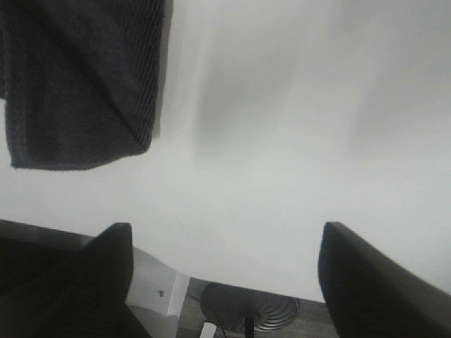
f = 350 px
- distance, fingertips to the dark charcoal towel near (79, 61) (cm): 10
